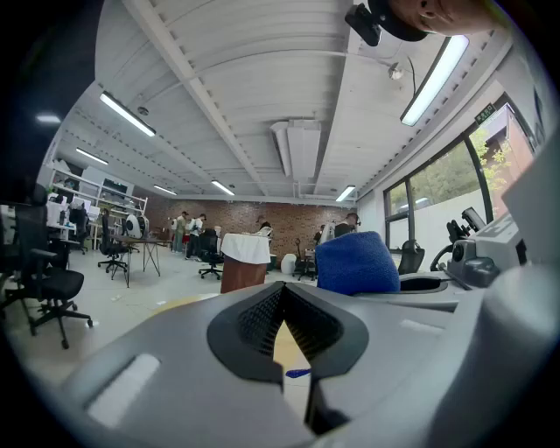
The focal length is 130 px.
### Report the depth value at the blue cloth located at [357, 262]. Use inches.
4.2 in

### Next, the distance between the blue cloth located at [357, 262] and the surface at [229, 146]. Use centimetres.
266.7 cm

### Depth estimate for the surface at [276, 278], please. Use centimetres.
318.8 cm

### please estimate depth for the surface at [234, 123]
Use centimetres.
180.8 cm

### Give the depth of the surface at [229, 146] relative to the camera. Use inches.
84.2 in

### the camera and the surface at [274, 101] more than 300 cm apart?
Nope

